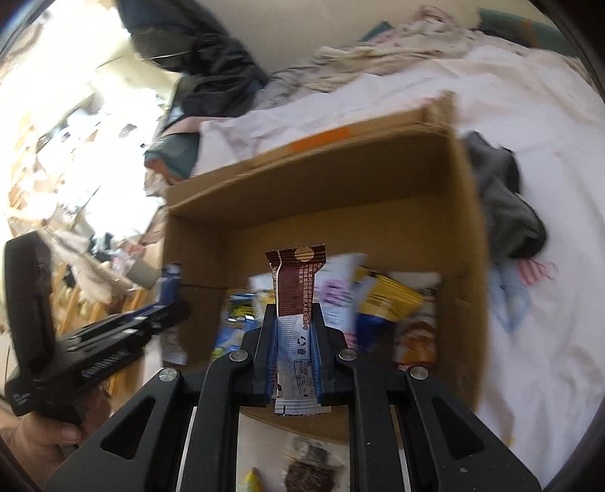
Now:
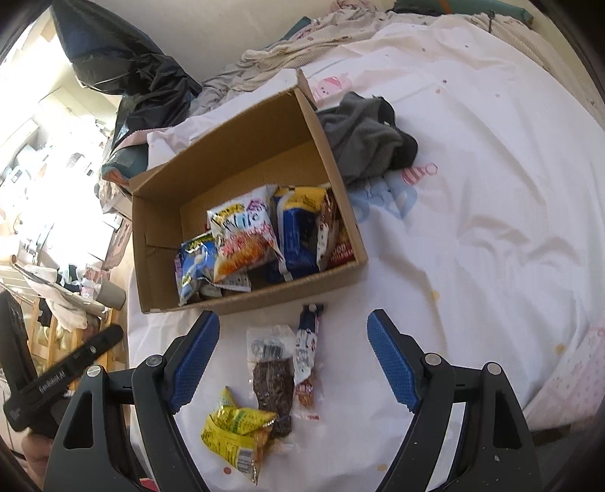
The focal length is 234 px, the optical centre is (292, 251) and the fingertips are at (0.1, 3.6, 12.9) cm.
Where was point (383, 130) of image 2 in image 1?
[520, 210]
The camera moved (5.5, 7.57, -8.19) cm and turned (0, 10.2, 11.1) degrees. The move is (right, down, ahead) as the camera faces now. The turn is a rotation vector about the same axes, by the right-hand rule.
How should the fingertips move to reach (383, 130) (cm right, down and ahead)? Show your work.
Match in image 1: (520, 210)
Lens distortion: too large to triangulate
Estimated depth: about 24.3 cm
Right of the camera: about 11.2 cm
Down from the camera: about -14.8 cm
From the fingertips = (right, down, depth) - fingertips = (11.2, -14.8, 24.3) - (0.1, 3.6, 12.9) = (11.1, -18.4, 11.4) cm
Between the fingers? no
